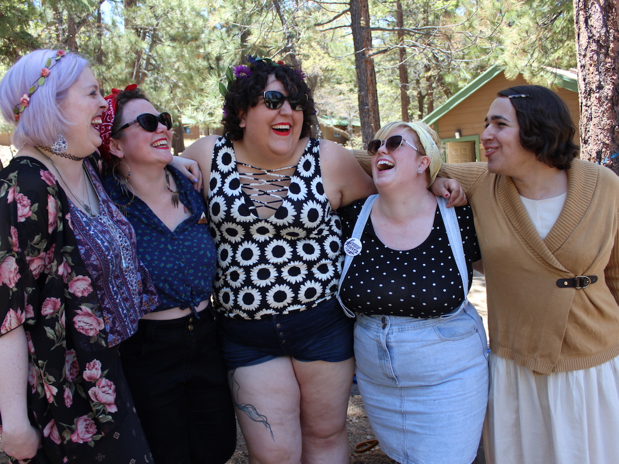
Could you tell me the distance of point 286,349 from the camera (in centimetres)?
229

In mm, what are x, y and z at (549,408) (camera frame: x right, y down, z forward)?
(1056, 779, 2206)

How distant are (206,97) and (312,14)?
3645mm

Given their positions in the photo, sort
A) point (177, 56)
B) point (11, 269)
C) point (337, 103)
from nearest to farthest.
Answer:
point (11, 269)
point (177, 56)
point (337, 103)

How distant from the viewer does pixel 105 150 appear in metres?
2.24

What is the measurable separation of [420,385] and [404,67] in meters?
18.7

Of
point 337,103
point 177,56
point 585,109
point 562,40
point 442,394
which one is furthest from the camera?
point 337,103

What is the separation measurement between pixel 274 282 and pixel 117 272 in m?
0.70

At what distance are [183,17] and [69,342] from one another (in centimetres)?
1298

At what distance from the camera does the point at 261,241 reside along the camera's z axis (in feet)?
7.51

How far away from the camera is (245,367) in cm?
233

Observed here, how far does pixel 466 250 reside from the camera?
7.61 feet

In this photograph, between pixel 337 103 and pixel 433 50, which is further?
pixel 337 103

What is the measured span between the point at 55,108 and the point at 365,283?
4.64ft

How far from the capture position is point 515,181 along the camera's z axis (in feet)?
7.52

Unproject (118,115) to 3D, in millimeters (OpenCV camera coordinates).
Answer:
(-876, -532, 2258)

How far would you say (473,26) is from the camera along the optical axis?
35.0ft

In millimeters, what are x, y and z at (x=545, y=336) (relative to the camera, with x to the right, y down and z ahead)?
(999, 445, 2124)

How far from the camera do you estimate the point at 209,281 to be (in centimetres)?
223

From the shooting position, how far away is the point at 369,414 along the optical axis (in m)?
2.36

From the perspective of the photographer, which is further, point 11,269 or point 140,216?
point 140,216

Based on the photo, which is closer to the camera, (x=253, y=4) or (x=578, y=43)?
(x=578, y=43)

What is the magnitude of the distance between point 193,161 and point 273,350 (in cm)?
101
